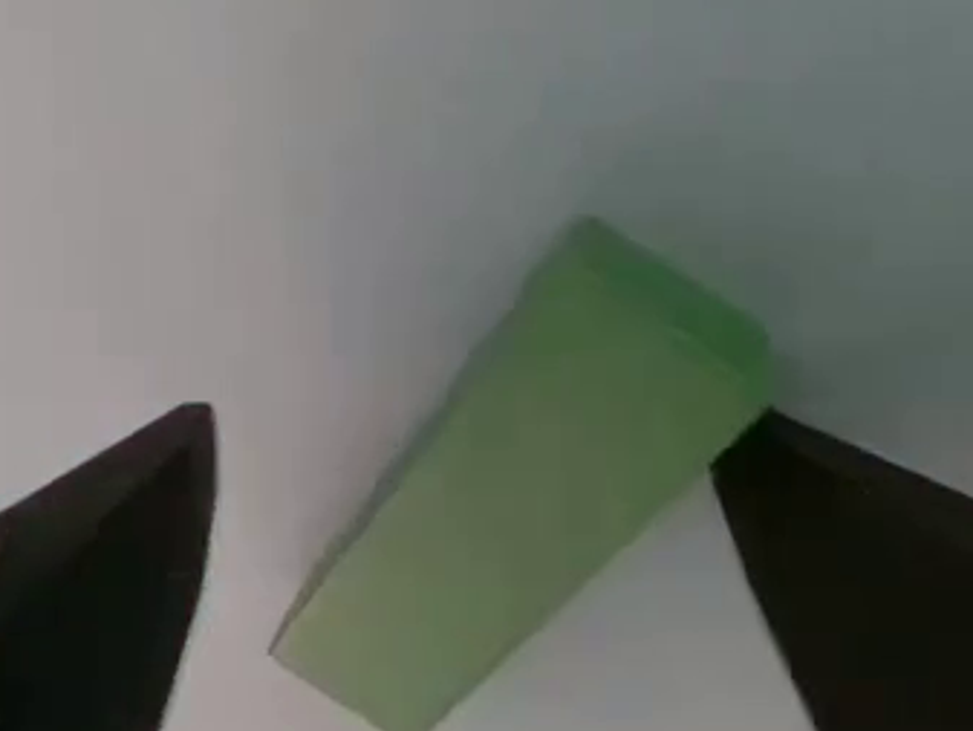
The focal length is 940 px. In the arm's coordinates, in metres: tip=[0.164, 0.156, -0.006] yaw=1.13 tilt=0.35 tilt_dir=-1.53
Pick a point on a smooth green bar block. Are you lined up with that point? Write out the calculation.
Smooth green bar block: pixel (526, 481)
Where the gripper would land: (471, 441)
Error right in the picture ≈ 0.008 m
Error up in the picture ≈ 0.004 m
Picture right, in the arm's axes = (cos(yaw), sin(yaw)) = (cos(1.13), sin(1.13)) = (0.427, 0.904)
Picture up, in the arm's axes = (-sin(yaw), cos(yaw)) = (-0.904, 0.427)
Move = error right × picture right + error up × picture up = 0.008 × (0.427, 0.904) + 0.004 × (-0.904, 0.427) = (0.000, 0.009) m
Target = tip + move = (0.164, 0.156) + (0.000, 0.009) = (0.164, 0.165) m
Distance to move = √(0.000² + 0.009²) = 0.009 m
Lined up (within 0.02 m)? 0.009 < 0.02, so yes
